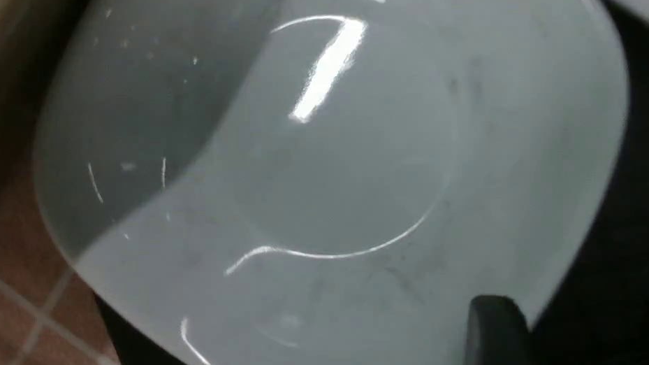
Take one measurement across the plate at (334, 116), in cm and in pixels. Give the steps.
Physical size ≈ 12.5 cm
Opposite edges: (87, 11), (570, 262)
Apparent size = √((570 − 87)² + (262 − 11)²) = 544 px
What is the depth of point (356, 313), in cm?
15.6
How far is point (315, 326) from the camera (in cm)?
15.6
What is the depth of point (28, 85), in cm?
14.4
